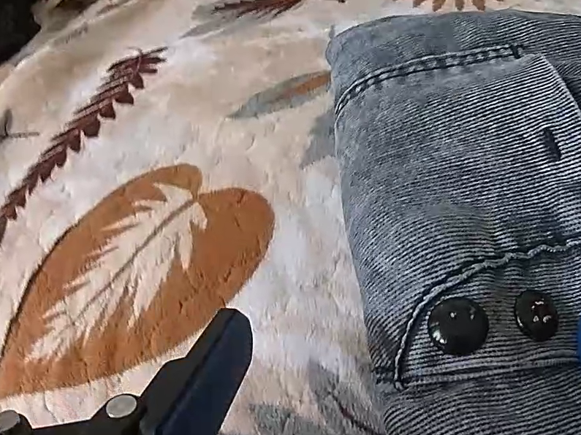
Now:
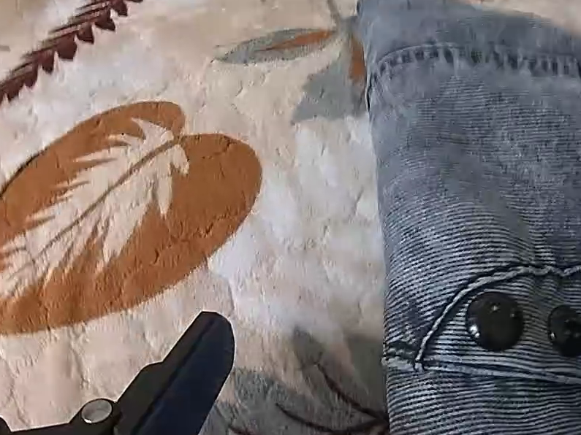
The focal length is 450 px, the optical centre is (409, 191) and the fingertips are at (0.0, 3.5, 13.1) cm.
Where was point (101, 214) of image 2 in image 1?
[131, 275]
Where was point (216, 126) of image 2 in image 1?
[231, 180]
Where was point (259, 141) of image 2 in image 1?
[271, 189]
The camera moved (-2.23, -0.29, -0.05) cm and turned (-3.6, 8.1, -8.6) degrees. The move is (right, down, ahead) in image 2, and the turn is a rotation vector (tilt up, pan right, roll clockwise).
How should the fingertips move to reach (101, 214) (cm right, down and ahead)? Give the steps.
Match in image 1: (131, 275)
Lens distortion: large, but it has little effect on this depth
Corrected for the turn = (131, 275) rotated by (3.6, -8.1, 8.6) degrees = (28, 202)
Parallax in x = 28 - 101 = -73 px
Pixels from centre = 28 - 409 = -381 px
Depth = (focal length · move right - pixels from centre · move ahead) / parallax = (450 · (-2.23) - (-381) · (-0.05)) / (-73) = (-1003.5 - 19.05) / (-73) = -1022.55 / (-73) = 14.0 cm
Right of the camera ≈ -11.6 cm
Down from the camera ≈ 0.9 cm
Offset = (right, down, depth) - fingertips = (-11.6, 0.9, 14.0) - (0.0, 3.5, 13.1) = (-11.6, -2.6, 0.9) cm
Would the fingertips close on that exact spot? no
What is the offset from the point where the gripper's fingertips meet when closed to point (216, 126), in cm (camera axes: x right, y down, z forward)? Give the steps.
Match in image 1: (231, 180)
Lens distortion: large, but it has little effect on this depth
Corrected for the turn = (231, 180) rotated by (3.6, -8.1, 8.6) degrees = (158, 116)
Parallax in x = 158 - 216 = -58 px
Pixels from centre = 158 - 409 = -251 px
Depth = (focal length · move right - pixels from centre · move ahead) / parallax = (450 · (-2.23) - (-251) · (-0.05)) / (-58) = (-1003.5 - 12.55) / (-58) = -1016.05 / (-58) = 17.5 cm
Right of the camera ≈ -8.1 cm
Down from the camera ≈ -2.7 cm
Offset = (right, down, depth) - fingertips = (-8.1, -2.7, 17.5) - (0.0, 3.5, 13.1) = (-8.1, -6.2, 4.4) cm
Would the fingertips close on that exact spot? no
